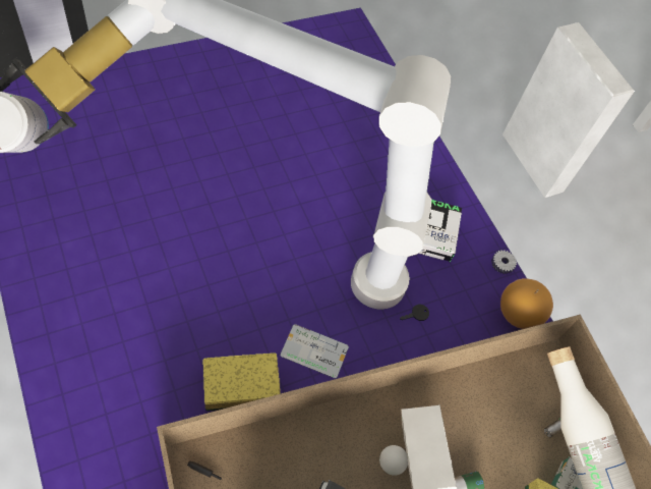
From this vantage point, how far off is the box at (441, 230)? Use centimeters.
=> 109.9 cm.
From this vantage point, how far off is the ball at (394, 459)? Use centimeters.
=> 89.1 cm.
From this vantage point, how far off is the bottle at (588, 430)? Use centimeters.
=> 85.8 cm.
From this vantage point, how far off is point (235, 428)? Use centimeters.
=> 92.4 cm.
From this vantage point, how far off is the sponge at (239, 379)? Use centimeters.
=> 93.2 cm.
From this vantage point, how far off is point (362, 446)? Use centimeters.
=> 93.2 cm.
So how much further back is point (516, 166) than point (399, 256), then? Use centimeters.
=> 152.4 cm.
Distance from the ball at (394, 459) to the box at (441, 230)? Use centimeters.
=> 37.5 cm.
